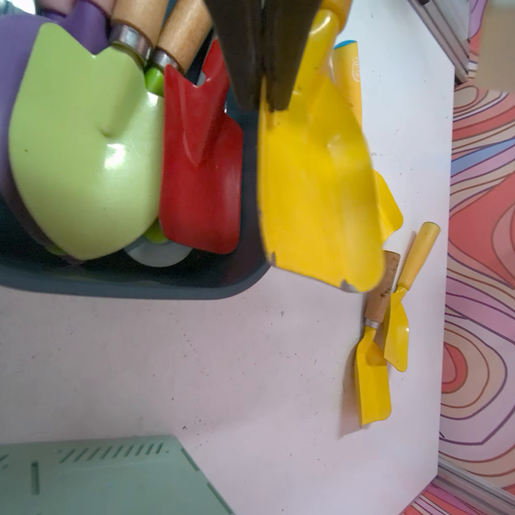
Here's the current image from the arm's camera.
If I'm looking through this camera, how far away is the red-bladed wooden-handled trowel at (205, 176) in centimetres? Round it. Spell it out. eighteen centimetres
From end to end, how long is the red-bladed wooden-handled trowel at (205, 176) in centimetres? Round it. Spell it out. eleven centimetres
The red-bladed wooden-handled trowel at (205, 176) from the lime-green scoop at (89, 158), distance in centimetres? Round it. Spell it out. six centimetres
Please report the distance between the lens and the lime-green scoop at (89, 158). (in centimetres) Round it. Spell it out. fourteen centimetres
